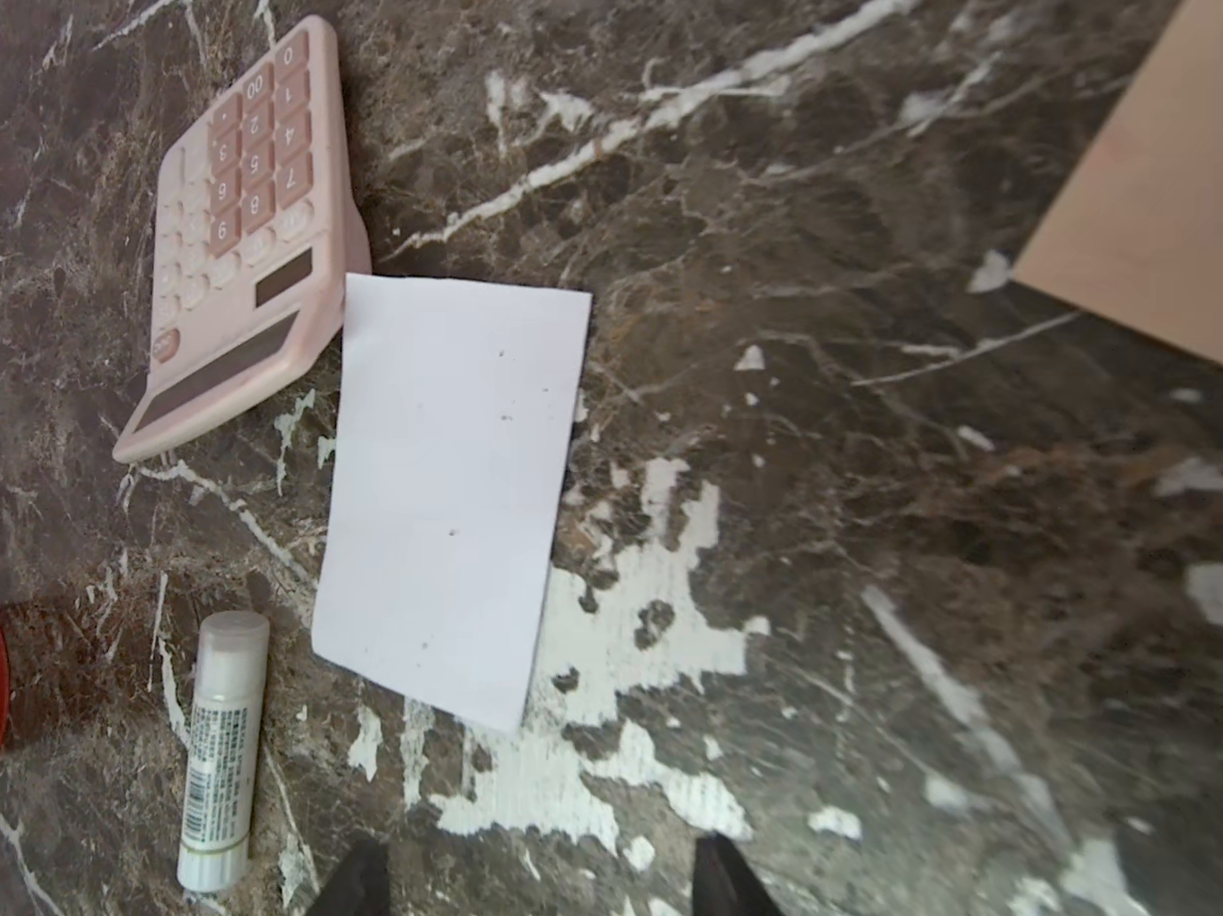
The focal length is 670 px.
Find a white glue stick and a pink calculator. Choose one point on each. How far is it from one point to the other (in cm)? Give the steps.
White glue stick: pixel (233, 646), depth ~ 25.7 cm
Pink calculator: pixel (259, 226), depth ~ 25.0 cm
Difference in the image plane ~ 14.9 cm
Depth difference = 25.7 - 25.0 = 0.7 cm
Straight-line distance = sqrt(difference in the image plane**2 + depth difference**2) = sqrt(14.9**2 + 0.7**2) = 14.9 cm
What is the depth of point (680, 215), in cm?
18.1
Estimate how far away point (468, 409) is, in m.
0.211
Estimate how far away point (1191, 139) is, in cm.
12.5
